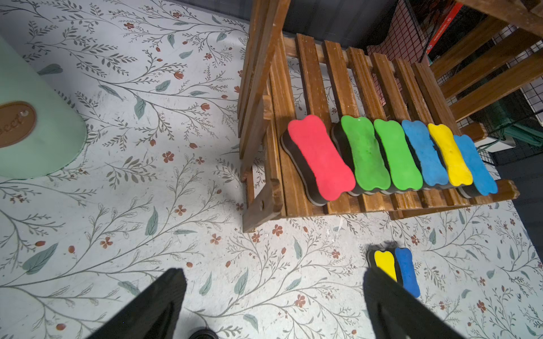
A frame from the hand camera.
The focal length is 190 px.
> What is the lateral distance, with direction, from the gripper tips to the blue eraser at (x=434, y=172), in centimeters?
Best guess: 16.0cm to the right.
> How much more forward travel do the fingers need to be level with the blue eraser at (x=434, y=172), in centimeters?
10.2cm from the fingertips.
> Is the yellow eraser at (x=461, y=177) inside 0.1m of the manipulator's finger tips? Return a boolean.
false
